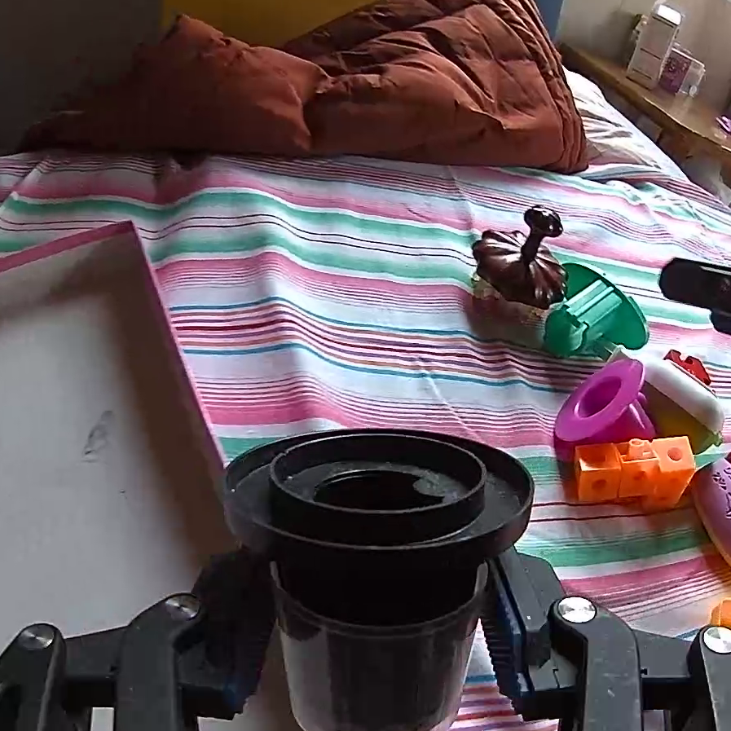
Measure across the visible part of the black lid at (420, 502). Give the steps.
Real size ~ 5.5 cm
Endpoints: (227, 498), (531, 505)
Size in the image = sqrt((531 - 227)**2 + (505 - 498)**2) = 304 px
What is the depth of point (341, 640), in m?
0.08
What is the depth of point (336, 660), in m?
0.08
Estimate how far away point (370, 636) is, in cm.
7.7
